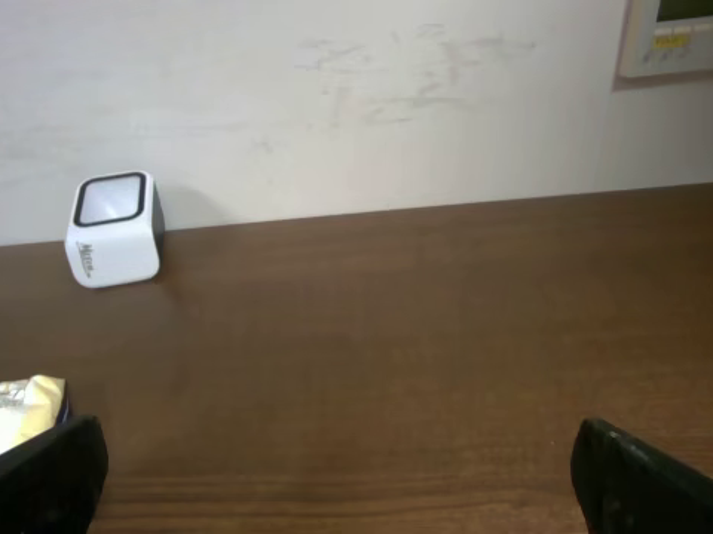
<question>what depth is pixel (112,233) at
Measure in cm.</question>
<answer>Around 49.0 cm</answer>
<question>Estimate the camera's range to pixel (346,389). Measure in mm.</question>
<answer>Around 352 mm</answer>
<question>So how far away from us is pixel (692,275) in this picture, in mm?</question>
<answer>Around 455 mm</answer>
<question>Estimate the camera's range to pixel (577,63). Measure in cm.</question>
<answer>Around 56.2 cm</answer>
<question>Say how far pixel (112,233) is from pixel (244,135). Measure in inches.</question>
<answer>Around 7.7 in</answer>
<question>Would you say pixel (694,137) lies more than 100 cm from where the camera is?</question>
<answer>No</answer>
